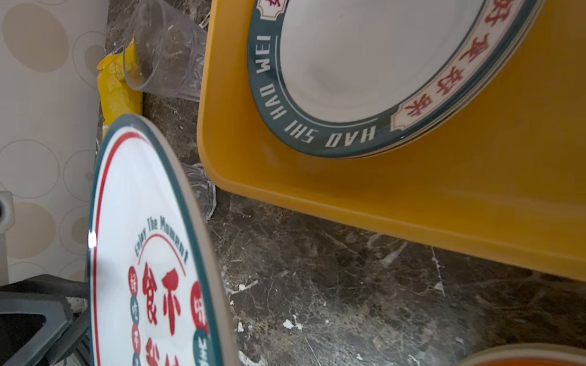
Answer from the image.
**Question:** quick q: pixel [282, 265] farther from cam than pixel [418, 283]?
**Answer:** yes

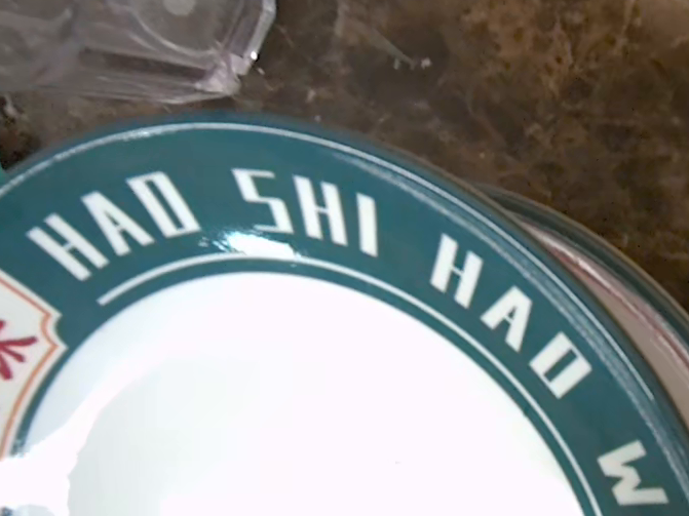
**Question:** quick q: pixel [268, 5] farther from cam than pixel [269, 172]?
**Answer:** yes

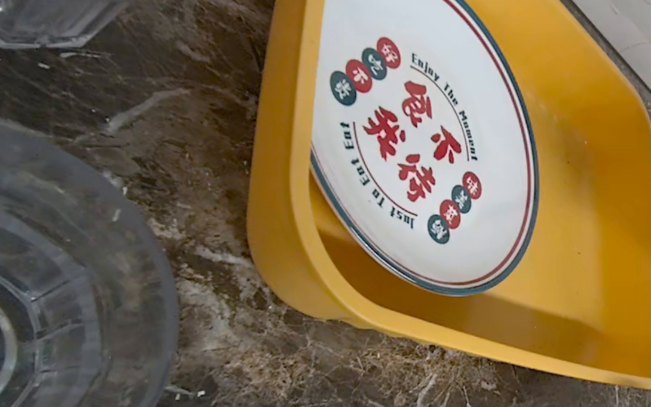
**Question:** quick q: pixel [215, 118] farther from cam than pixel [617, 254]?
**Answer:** no

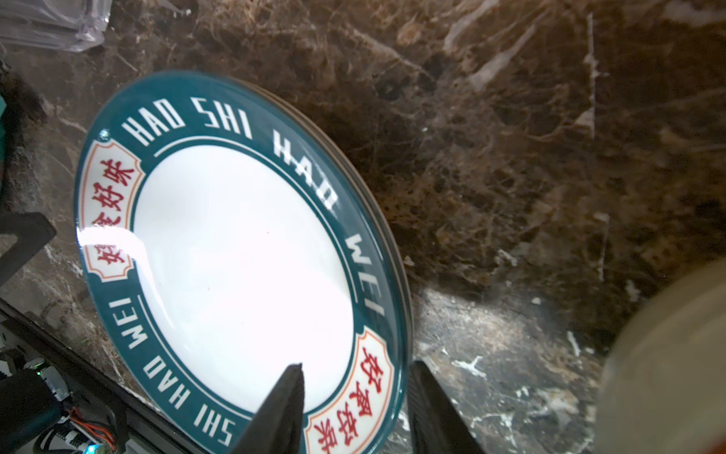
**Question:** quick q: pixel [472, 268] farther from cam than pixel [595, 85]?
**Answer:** yes

